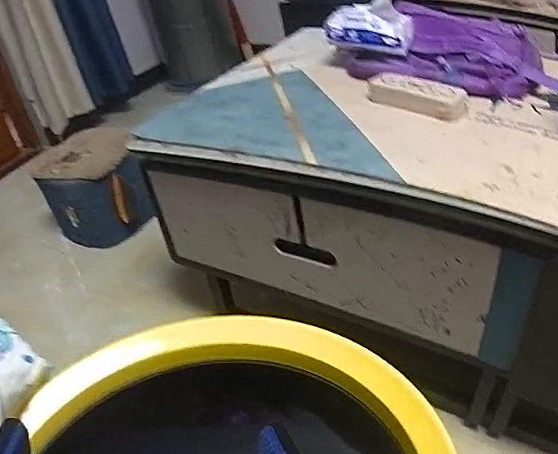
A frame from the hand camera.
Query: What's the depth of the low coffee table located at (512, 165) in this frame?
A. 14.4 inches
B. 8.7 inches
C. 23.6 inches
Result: C
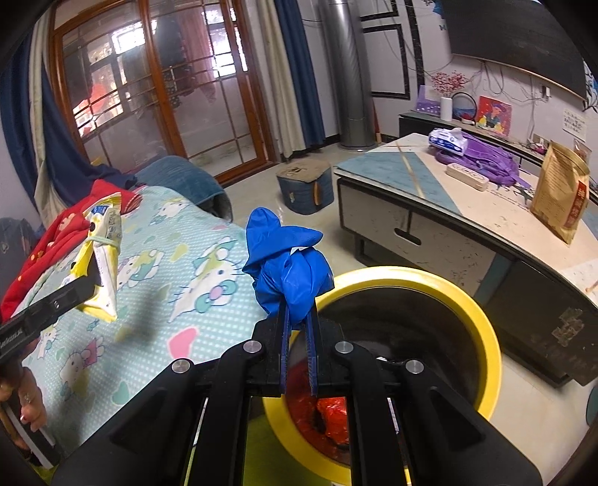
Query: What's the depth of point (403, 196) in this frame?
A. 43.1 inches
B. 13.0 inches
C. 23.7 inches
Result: C
